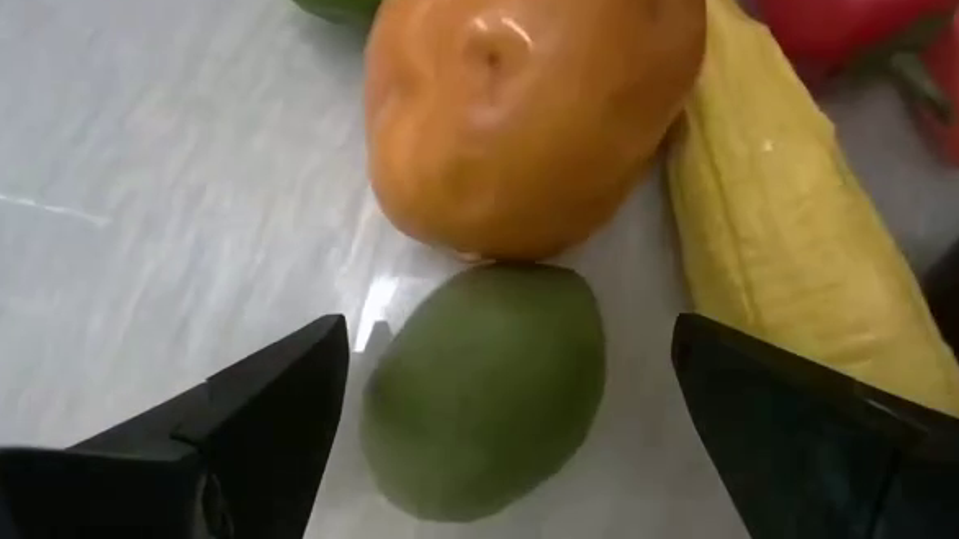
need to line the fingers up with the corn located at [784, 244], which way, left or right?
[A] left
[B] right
B

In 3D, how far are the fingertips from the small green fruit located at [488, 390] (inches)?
0.7 inches

